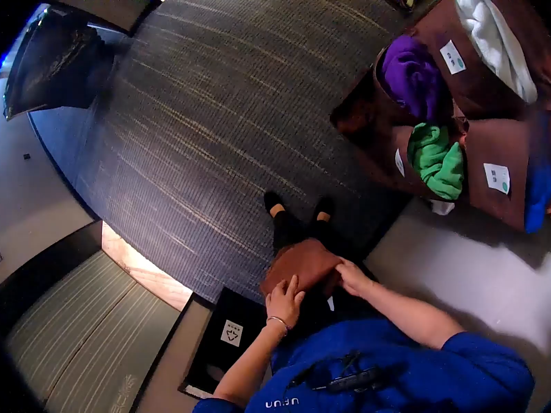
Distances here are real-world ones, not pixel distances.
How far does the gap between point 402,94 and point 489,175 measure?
0.19 meters

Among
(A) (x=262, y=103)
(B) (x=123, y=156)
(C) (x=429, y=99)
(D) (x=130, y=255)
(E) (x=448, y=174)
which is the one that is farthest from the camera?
(D) (x=130, y=255)

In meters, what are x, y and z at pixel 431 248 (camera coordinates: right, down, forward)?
(0.699, 0.194, 0.753)

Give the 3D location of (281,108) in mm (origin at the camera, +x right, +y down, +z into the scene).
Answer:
(23, -462, 931)

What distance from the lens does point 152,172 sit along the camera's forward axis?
3.546 feet

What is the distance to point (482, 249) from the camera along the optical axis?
1.820 ft

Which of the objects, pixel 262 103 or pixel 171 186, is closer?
pixel 262 103

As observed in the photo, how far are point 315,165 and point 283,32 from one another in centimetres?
73.1

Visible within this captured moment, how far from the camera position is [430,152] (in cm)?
29.5

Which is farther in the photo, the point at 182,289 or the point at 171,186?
the point at 182,289

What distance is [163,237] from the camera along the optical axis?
1.18 m

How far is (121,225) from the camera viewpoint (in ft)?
3.86

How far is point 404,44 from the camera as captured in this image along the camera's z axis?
0.750 ft

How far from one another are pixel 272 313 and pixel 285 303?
4.0cm

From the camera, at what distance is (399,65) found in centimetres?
23.7

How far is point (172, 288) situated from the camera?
4.251 feet

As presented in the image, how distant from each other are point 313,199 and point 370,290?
66.8cm

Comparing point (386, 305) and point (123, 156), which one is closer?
point (386, 305)

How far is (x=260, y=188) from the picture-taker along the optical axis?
1.04 metres

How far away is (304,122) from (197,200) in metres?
0.69

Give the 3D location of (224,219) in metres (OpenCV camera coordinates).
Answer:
(-0.274, 0.071, 1.105)

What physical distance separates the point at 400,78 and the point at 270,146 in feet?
2.53

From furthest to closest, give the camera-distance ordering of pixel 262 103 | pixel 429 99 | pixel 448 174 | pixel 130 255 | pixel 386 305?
pixel 130 255
pixel 262 103
pixel 386 305
pixel 448 174
pixel 429 99
